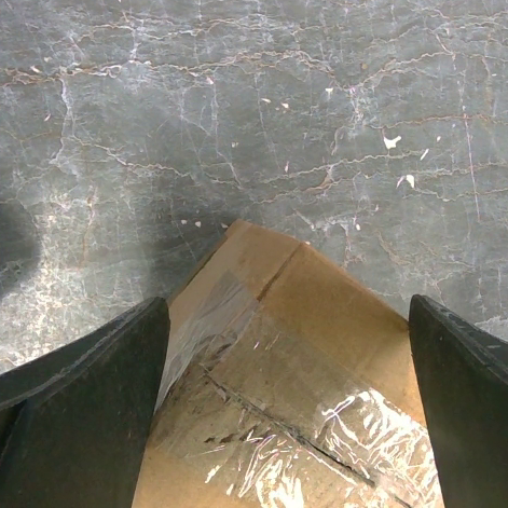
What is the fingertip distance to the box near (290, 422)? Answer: Right now, the box near (290, 422) is 0.034 meters from the gripper tips.
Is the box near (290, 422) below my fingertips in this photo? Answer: Yes.
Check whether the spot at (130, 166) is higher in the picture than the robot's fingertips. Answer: Yes.
